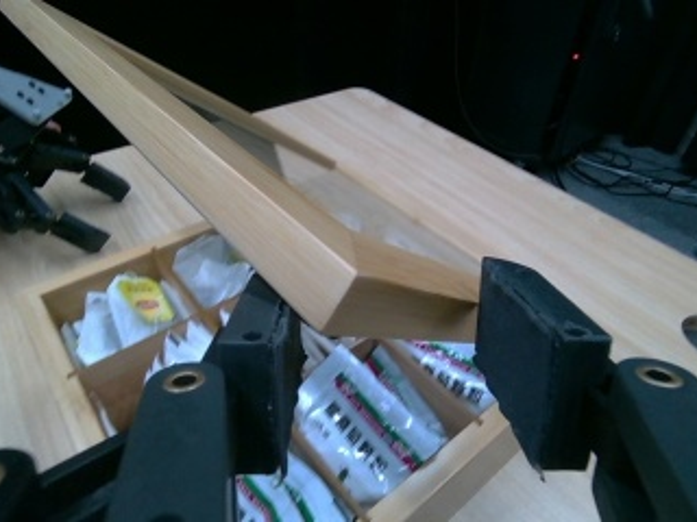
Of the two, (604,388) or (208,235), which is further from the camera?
(208,235)

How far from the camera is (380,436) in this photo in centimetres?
21.0

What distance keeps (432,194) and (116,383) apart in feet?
1.16

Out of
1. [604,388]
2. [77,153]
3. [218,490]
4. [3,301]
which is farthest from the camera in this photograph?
[77,153]

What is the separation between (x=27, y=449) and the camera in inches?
10.87

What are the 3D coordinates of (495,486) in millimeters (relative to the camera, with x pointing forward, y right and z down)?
(271, 85, 130)

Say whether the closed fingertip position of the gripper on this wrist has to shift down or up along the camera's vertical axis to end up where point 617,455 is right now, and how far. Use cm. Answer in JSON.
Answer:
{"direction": "down", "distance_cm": 2.1}

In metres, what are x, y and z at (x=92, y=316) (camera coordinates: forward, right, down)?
(0.276, -0.149, 0.032)

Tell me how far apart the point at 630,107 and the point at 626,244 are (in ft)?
6.14

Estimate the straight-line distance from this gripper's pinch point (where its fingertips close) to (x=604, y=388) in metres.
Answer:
0.05

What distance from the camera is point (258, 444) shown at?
0.243 feet

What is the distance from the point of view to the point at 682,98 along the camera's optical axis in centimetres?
182.0

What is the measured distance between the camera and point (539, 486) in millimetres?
272

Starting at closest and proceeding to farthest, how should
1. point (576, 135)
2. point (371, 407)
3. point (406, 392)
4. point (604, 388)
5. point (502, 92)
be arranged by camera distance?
point (604, 388)
point (371, 407)
point (406, 392)
point (502, 92)
point (576, 135)

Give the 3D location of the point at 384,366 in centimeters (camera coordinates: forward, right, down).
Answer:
(25.9, 2.0, 5.8)

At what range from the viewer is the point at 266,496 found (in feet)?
0.63

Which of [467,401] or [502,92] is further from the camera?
[502,92]

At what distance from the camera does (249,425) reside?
0.240 ft

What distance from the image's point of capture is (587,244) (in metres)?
0.44

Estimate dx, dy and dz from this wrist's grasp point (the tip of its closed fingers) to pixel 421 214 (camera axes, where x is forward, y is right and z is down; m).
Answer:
(0.360, 0.064, -0.053)

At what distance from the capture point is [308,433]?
223mm

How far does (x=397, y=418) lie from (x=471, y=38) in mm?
1664

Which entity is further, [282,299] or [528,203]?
[528,203]

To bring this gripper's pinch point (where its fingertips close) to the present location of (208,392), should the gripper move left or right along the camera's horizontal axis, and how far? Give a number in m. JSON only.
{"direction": "left", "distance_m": 0.028}

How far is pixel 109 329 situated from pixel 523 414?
253 millimetres

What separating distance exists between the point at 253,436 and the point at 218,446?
0.02m
